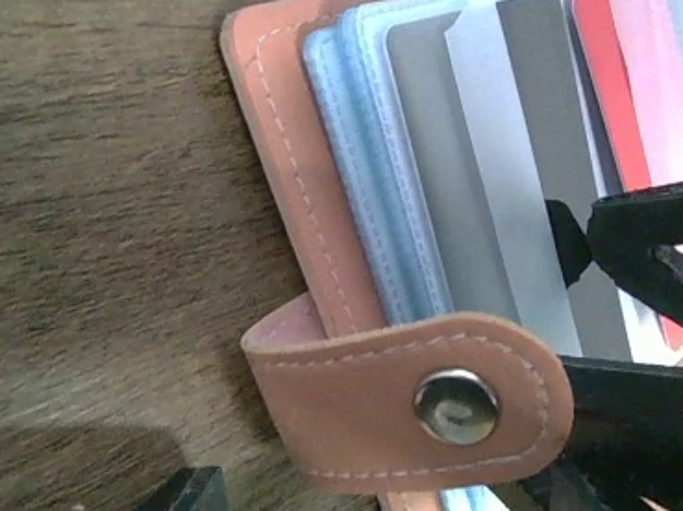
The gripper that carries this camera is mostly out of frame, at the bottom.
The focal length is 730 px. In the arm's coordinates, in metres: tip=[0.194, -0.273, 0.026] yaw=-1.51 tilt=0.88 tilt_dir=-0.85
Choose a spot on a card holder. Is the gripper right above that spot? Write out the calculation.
Card holder: at (271, 149)
Going straight down, the gripper lands at: (389, 509)
Offset right in the picture ≈ -0.009 m
Offset up in the picture ≈ 0.049 m
Picture right, in the arm's axes = (cos(yaw), sin(yaw)) = (cos(-1.51), sin(-1.51)) = (0.061, -0.998)
Picture up, in the arm's axes = (-sin(yaw), cos(yaw)) = (0.998, 0.061)
Move = offset right × picture right + offset up × picture up = -0.009 × (0.061, -0.998) + 0.049 × (0.998, 0.061) = (0.048, 0.012) m
Target = tip + move = (0.194, -0.273) + (0.048, 0.012) = (0.242, -0.261) m
Length of the move = √(0.048² + 0.012²) = 0.049 m
Lined up (within 0.02 m)? 0.049 ≥ 0.02, so no
